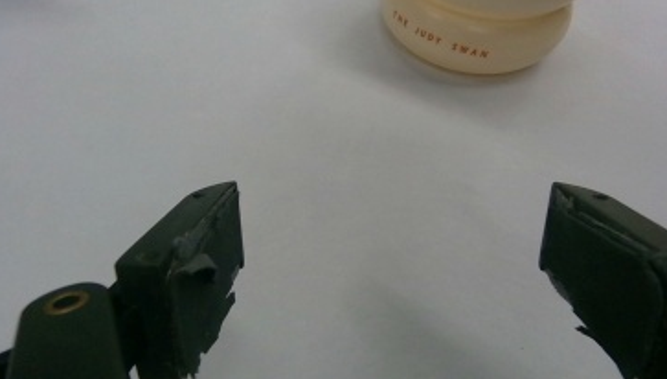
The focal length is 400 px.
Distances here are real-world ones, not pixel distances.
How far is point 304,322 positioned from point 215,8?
0.630 feet

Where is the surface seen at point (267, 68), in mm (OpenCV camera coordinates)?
(-34, -63, 211)

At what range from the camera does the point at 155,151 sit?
0.181m

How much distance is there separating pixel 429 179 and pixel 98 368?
5.69 inches

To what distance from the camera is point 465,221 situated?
0.164 m

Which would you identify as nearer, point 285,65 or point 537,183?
point 537,183

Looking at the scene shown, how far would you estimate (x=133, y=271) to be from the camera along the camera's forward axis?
0.066 metres

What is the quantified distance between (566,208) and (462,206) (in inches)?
3.24

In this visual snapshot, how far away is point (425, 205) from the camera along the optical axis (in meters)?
0.168

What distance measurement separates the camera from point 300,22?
0.232 meters

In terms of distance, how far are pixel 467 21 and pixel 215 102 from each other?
0.126 m

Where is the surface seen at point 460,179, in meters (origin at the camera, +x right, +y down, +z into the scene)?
(0.056, -0.005, 0.175)

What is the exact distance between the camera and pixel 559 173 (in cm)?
17.7

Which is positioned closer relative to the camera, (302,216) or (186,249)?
(186,249)

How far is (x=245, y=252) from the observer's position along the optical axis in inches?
6.13

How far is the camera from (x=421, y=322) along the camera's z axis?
0.142 m

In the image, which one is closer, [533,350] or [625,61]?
[533,350]

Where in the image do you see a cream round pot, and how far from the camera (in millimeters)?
(484, 13), 178 millimeters
